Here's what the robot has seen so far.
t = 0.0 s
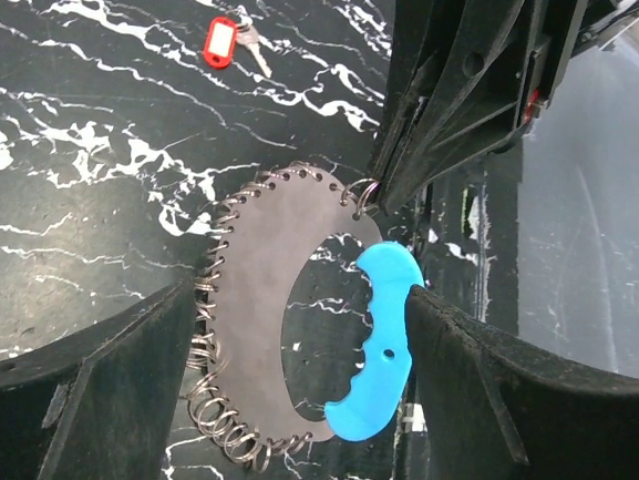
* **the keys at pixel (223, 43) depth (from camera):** 34.8 centimetres.
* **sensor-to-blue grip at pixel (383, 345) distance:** 22.9 centimetres.
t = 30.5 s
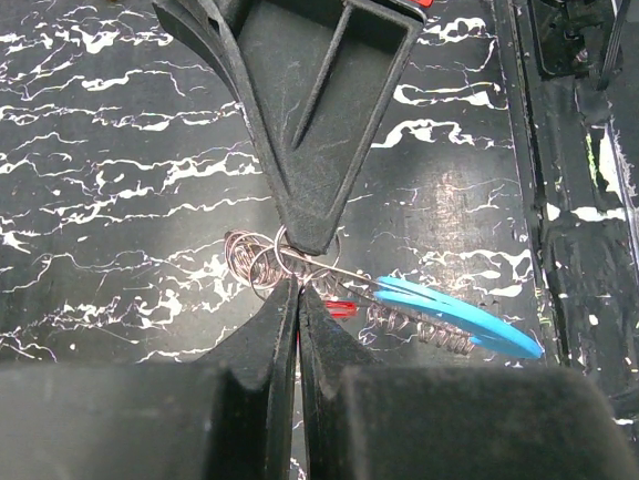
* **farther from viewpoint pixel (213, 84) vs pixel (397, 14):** Pixel (213, 84).
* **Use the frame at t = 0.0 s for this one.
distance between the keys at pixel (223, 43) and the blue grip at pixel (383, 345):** 27.0 centimetres.
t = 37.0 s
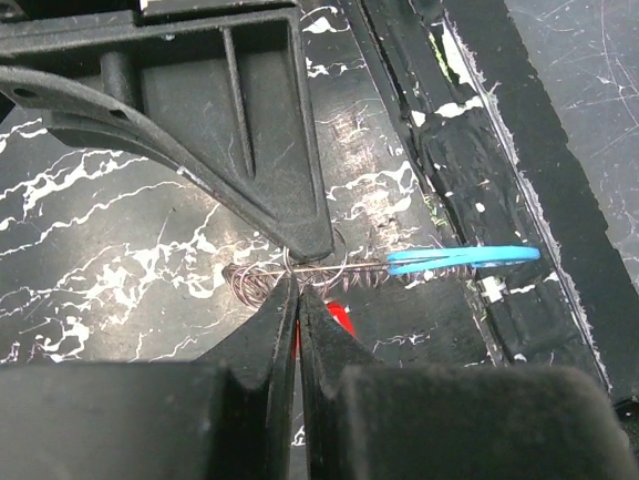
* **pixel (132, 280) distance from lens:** 36.3 centimetres.
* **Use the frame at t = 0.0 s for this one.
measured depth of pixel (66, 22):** 29.1 centimetres.
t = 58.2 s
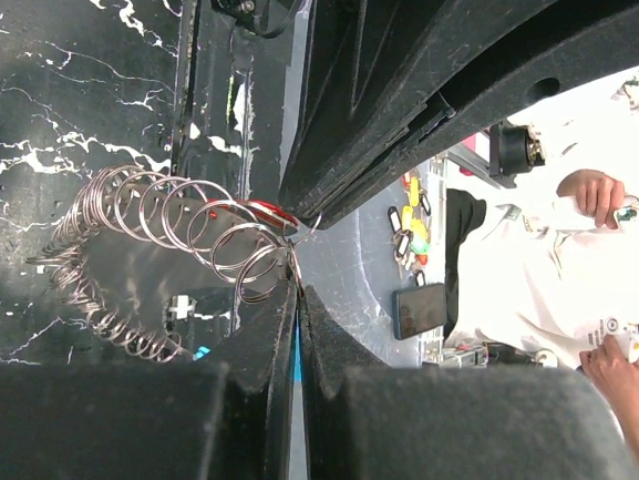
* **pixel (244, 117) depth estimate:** 44.2 centimetres.
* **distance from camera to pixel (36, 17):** 28.9 centimetres.
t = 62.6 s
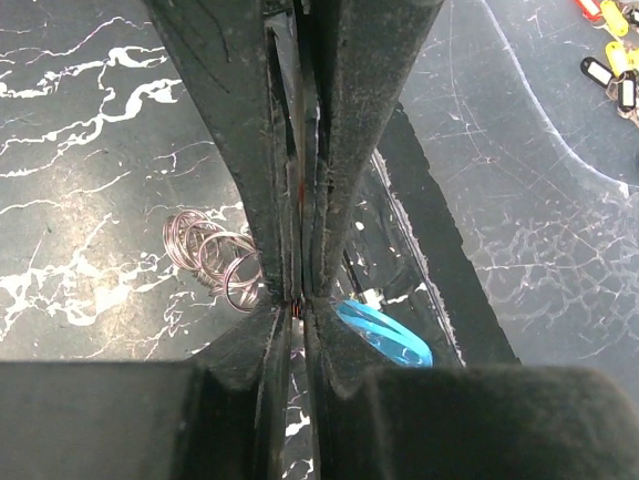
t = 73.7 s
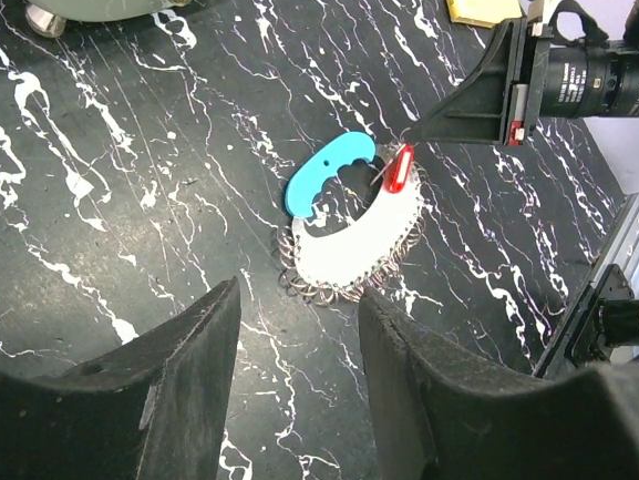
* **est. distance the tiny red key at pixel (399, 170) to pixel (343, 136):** 6.3 centimetres.
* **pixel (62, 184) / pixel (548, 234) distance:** 57.7 centimetres.
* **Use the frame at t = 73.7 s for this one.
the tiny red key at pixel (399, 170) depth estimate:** 42.4 centimetres.
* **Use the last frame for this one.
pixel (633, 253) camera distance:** 71.8 centimetres.
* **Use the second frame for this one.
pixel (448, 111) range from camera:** 40.8 centimetres.
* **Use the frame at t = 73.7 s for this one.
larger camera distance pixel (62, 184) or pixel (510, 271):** Pixel (510, 271).
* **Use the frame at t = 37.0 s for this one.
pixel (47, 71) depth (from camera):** 13.7 centimetres.
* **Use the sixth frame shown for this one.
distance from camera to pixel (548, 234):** 59.8 centimetres.
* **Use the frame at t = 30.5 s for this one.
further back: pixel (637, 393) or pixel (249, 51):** Pixel (637, 393).
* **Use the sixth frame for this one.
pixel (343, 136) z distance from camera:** 41.2 centimetres.
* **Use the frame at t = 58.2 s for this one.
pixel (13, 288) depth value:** 27.7 centimetres.
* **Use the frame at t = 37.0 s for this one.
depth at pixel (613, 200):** 38.1 centimetres.
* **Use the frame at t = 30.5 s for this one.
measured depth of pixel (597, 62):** 39.9 centimetres.
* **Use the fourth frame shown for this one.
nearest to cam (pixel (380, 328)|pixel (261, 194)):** Pixel (261, 194).
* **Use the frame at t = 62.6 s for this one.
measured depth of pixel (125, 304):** 34.1 centimetres.
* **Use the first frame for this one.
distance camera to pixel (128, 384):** 9.3 centimetres.
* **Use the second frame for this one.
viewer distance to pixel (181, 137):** 42.5 centimetres.
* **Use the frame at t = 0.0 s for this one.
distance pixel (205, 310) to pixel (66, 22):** 22.5 centimetres.
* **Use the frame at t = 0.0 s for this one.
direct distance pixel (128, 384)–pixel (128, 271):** 19.4 centimetres.
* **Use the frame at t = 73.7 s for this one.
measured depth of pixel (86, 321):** 28.3 centimetres.
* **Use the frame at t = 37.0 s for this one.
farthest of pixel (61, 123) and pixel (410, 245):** Pixel (410, 245).
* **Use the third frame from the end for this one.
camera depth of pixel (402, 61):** 11.7 centimetres.
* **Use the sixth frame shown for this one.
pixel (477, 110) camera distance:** 37.9 centimetres.
